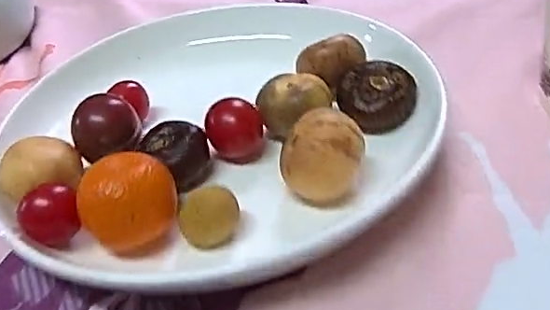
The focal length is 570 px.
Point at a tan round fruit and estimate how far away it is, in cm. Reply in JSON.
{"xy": [323, 168], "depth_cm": 26.0}
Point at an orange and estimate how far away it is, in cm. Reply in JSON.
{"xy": [127, 203], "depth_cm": 23.8}
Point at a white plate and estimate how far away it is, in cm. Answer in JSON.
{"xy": [229, 51], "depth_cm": 38.3}
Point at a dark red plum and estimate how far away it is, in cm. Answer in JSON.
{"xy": [105, 128], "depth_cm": 28.6}
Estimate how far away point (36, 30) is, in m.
0.47
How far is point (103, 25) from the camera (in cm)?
45.0
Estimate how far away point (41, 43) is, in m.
0.44
